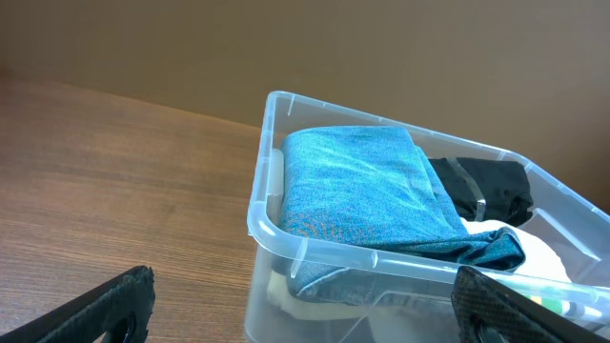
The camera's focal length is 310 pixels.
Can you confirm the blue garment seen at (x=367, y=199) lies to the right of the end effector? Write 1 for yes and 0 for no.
1
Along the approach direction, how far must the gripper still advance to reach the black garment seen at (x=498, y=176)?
Still 0.282 meters.
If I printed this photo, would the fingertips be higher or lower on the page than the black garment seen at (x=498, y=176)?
The fingertips are lower in the photo.
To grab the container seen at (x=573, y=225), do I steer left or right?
The answer is right.
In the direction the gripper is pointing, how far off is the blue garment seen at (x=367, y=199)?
About 0.153 meters, forward only.
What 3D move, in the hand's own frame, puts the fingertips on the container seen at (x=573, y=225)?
The gripper should go 0.314 meters right, 0.142 meters down and 0.225 meters forward.
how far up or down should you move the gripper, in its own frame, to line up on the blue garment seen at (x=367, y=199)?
It's 0.063 meters down in the gripper's frame.
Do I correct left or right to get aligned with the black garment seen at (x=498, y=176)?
The black garment seen at (x=498, y=176)? right.
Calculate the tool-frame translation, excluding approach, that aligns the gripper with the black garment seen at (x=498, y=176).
Move 0.248 meters right and 0.107 meters down.
